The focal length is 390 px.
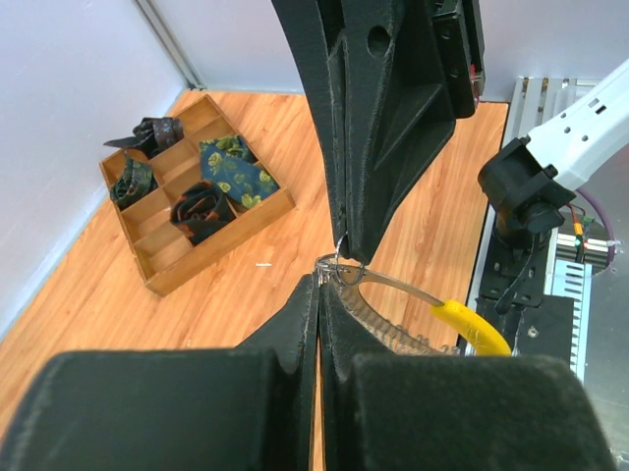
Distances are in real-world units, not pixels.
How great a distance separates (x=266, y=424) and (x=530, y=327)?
48.6 cm

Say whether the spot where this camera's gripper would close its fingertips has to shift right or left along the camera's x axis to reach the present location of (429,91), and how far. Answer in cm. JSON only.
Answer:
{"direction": "right", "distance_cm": 4.6}

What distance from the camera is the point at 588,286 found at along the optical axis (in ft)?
1.49

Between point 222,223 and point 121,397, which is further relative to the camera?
point 222,223

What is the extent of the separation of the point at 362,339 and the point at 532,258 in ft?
1.52

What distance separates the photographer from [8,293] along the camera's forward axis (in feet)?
2.19

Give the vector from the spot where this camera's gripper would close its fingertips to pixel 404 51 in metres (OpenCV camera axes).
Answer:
(0.034, -0.092, 0.000)

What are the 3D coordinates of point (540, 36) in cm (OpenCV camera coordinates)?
(34.1, -31.5, 58.9)

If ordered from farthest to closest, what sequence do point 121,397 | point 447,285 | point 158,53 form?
1. point 158,53
2. point 447,285
3. point 121,397

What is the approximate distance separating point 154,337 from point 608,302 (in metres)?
0.60

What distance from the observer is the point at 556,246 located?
1.592ft

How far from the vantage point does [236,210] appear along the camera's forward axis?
657mm

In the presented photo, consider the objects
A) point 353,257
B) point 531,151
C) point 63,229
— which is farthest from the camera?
point 63,229

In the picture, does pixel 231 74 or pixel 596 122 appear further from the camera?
pixel 231 74

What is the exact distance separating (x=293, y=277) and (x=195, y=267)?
16.1cm

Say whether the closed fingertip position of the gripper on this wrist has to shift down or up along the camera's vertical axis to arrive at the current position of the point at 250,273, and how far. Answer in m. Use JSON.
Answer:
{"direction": "down", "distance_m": 0.034}

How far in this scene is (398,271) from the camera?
1.734ft

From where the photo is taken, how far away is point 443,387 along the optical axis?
32mm

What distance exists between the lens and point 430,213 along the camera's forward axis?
56.2 cm

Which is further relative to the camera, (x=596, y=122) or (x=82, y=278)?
(x=82, y=278)

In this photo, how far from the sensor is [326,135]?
0.15 metres

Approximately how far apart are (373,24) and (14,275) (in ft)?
2.61

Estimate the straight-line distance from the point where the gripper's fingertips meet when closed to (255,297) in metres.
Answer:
0.43

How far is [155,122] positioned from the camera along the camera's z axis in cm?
71.4

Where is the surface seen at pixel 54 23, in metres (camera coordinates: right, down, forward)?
(-0.461, -0.375, 0.658)

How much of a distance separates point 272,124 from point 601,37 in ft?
1.81

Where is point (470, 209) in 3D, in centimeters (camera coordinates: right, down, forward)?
(21.4, -4.2, 54.9)
